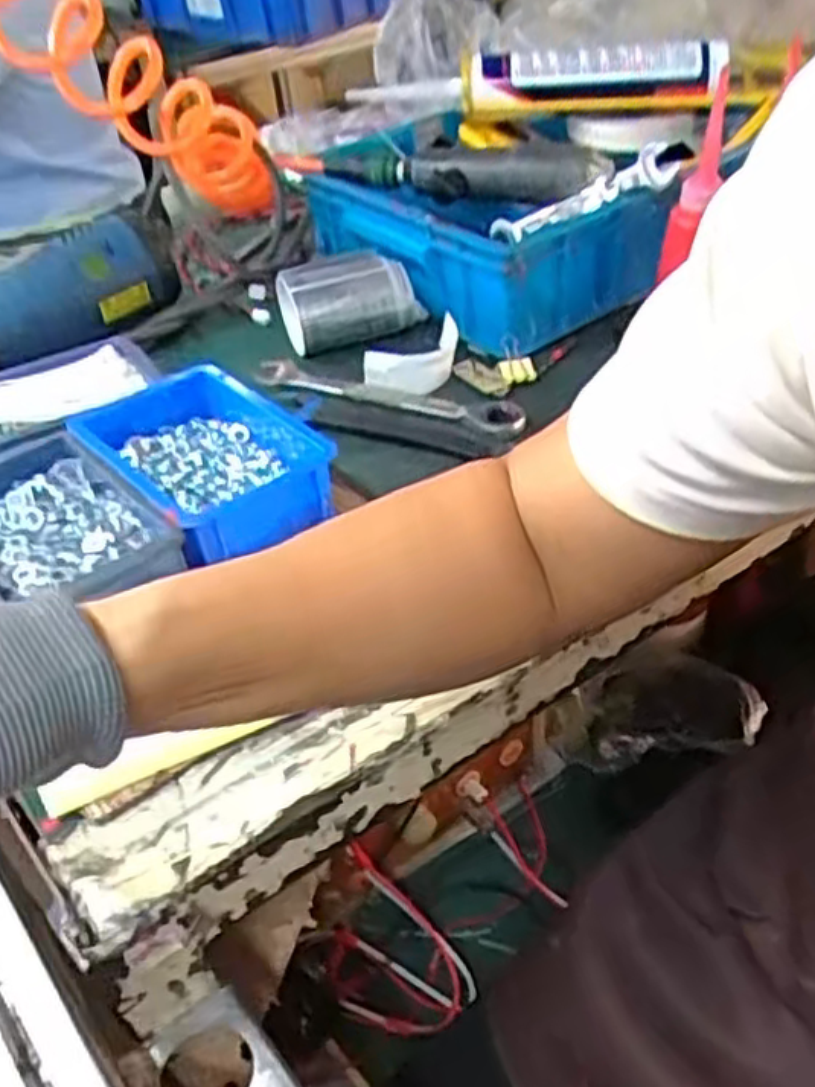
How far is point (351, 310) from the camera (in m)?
0.68
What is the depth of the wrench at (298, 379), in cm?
64.3
